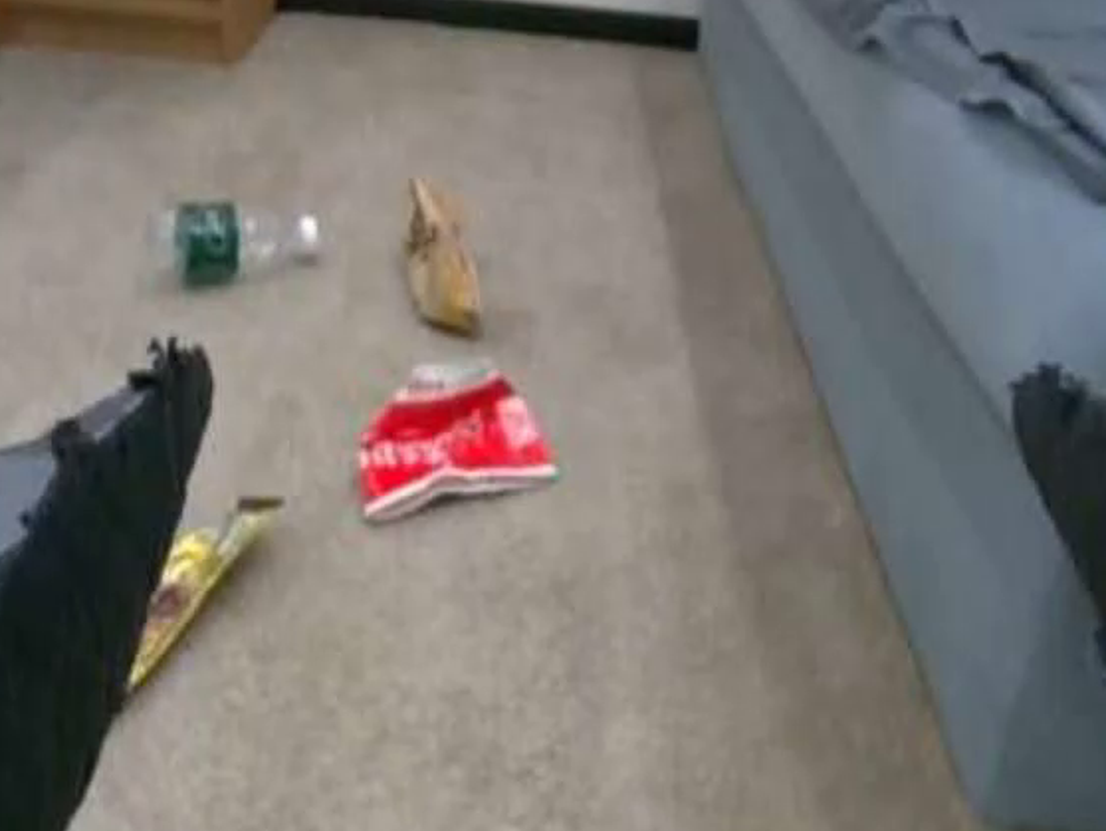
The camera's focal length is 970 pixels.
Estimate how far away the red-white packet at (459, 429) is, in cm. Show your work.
Actual size: about 15.4 cm
Edge pixels: (358, 453), (530, 414)
Apparent size = sqrt((530 - 358)^2 + (453 - 414)^2) = 176 px
Distance = focal length * actual size / apparent size = 970 * 15.4 / 176 = 84.9 cm
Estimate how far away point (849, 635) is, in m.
0.725
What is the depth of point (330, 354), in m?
0.953
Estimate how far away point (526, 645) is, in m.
0.688
